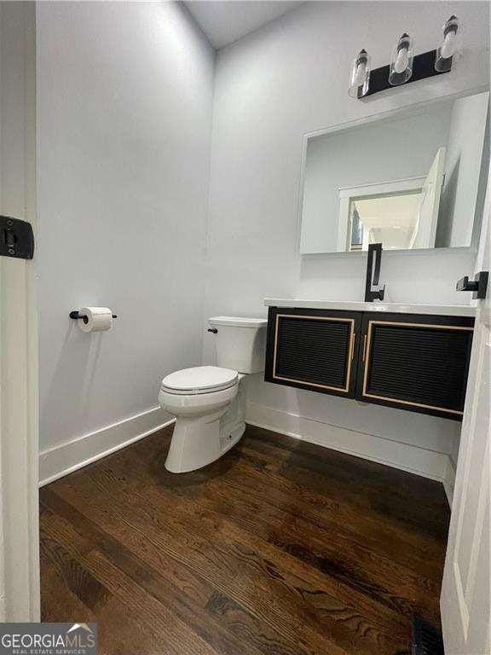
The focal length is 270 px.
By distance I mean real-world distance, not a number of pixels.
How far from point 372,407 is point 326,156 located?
5.03 feet

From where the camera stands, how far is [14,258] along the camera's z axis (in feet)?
1.55

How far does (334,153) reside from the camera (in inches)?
64.8

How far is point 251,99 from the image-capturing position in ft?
6.14

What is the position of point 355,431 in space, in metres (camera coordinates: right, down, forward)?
(0.65, 0.62, 1.61)

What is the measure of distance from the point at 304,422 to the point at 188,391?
2.91ft

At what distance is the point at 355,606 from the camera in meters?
0.80

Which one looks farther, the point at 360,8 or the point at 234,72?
the point at 234,72

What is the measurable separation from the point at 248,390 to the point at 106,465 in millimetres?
963

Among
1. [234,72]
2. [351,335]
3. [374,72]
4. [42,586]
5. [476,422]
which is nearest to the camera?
[476,422]

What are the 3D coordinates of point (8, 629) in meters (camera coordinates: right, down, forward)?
(-0.48, 0.62, 0.55)

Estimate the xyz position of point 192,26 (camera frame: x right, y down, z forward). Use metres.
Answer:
(-0.35, -1.98, 1.78)

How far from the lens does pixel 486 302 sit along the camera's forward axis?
0.61 metres

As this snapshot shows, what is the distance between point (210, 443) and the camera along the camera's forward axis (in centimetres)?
144

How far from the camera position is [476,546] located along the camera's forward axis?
1.73ft

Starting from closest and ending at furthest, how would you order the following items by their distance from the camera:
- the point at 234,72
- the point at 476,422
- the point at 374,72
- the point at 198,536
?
the point at 476,422, the point at 198,536, the point at 374,72, the point at 234,72

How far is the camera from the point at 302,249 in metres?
1.72

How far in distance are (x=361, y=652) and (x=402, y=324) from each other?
103 cm

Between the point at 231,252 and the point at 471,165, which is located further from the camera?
the point at 231,252

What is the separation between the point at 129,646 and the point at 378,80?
2493mm

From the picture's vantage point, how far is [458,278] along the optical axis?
1.34 meters

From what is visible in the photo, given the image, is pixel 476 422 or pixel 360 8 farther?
pixel 360 8

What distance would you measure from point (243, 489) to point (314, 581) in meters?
0.47
